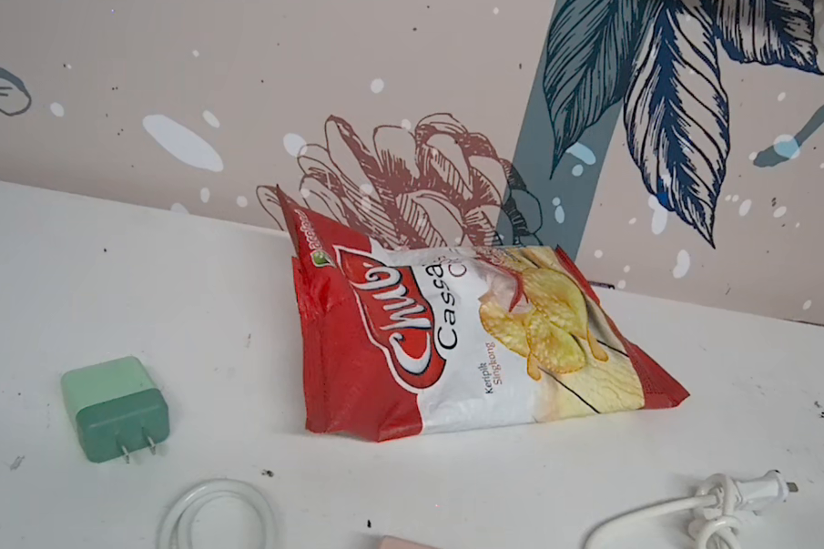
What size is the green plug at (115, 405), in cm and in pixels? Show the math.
Real size ≈ 4.7 cm
Edge pixels: (99, 364), (133, 449)
Size in the image = √((133 − 99)² + (449 − 364)²) = 92 px
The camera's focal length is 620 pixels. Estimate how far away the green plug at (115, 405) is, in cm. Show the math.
Depth = focal length × real size ÷ size in the image = 620 × 4.7 ÷ 92 = 31.7 cm
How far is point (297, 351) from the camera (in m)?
0.421
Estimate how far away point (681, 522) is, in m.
0.386
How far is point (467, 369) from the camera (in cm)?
39.6
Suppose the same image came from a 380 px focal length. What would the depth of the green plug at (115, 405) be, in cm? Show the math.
Depth = focal length × real size ÷ size in the image = 380 × 4.7 ÷ 92 = 19.4 cm
